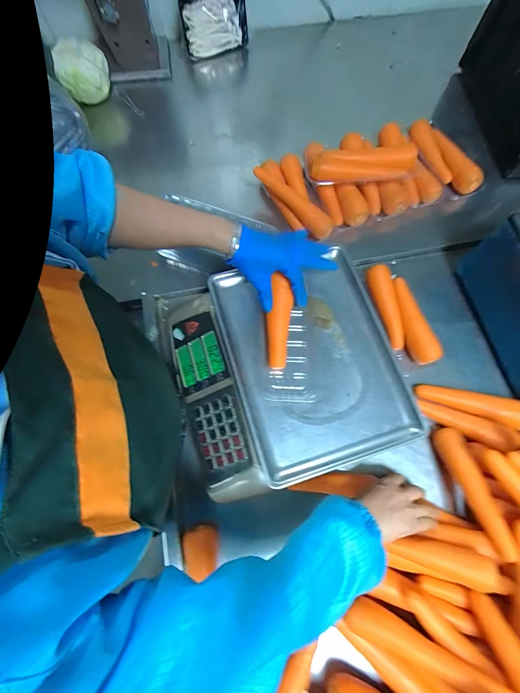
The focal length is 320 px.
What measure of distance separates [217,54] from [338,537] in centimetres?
113.3

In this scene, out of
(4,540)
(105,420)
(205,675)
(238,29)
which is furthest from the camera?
(238,29)

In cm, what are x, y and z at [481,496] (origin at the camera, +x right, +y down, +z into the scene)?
(33.0, 22.3, 47.2)

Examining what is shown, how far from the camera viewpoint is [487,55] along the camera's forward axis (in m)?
0.807

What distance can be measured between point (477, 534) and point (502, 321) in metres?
0.439

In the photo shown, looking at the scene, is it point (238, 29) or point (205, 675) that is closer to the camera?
point (205, 675)

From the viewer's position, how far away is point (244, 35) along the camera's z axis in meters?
0.839

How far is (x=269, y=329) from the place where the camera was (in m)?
0.484

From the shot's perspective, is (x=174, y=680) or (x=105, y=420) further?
(x=105, y=420)

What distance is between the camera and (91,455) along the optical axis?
0.246 metres

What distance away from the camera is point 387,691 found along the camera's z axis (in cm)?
44.1

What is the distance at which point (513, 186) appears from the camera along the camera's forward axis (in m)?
0.723

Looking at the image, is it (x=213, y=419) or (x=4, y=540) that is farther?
(x=213, y=419)

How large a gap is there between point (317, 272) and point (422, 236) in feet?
1.053

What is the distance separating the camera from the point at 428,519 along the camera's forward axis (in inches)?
17.65

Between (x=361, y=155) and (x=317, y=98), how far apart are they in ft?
2.242

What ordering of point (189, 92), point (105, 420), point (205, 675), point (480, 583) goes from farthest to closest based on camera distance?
point (189, 92) → point (480, 583) → point (105, 420) → point (205, 675)

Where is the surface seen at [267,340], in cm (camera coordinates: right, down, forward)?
(1.2, -0.9, 49.2)

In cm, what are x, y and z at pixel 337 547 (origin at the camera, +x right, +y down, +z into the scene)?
(8.7, 22.7, 35.8)

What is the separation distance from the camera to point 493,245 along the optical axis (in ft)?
1.988

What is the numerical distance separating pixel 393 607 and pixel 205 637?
1.198ft

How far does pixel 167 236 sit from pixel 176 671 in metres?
0.397

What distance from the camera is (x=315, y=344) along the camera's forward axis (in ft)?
1.648
